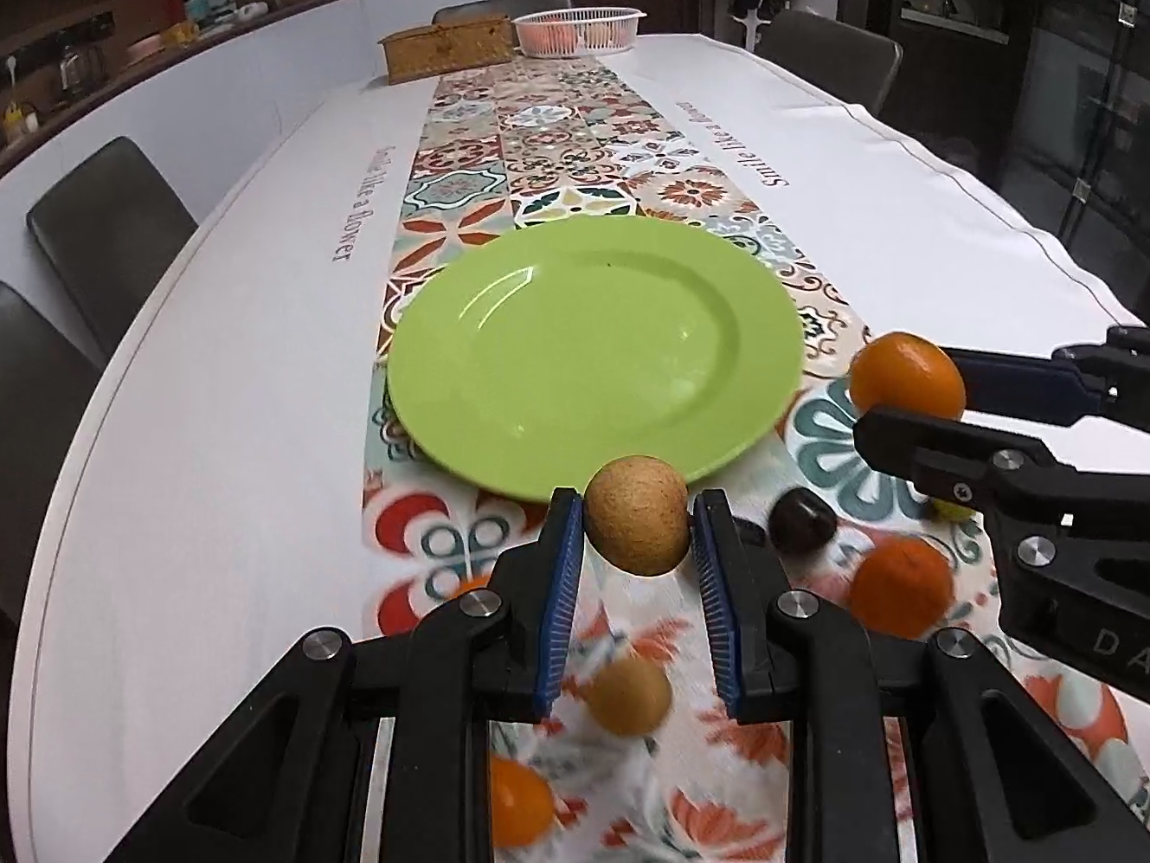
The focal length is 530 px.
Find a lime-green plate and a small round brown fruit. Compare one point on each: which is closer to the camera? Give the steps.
Lime-green plate: pixel (568, 345), depth ≈ 28.7 cm
Small round brown fruit: pixel (636, 498), depth ≈ 11.4 cm
Depths: 11.4 < 28.7
Closer to the camera: small round brown fruit
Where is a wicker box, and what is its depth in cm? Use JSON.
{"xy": [439, 48], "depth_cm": 83.9}
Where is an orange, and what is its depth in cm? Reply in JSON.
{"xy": [905, 372], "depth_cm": 12.9}
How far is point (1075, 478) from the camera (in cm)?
7.9
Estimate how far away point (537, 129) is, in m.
0.564
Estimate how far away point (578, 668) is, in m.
0.171
